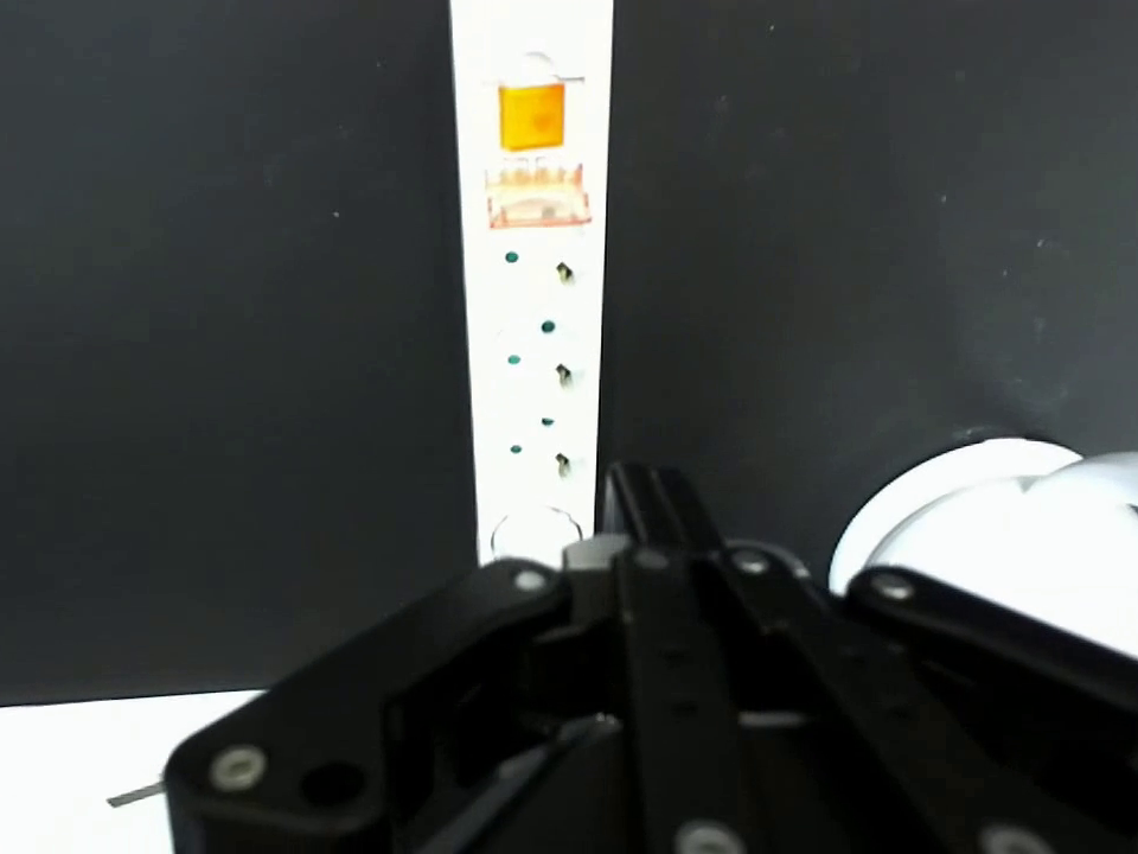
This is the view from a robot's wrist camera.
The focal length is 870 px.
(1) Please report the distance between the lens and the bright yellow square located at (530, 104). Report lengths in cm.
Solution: Maybe 27.8 centimeters.
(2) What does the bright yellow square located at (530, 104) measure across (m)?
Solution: It's about 0.020 meters across.
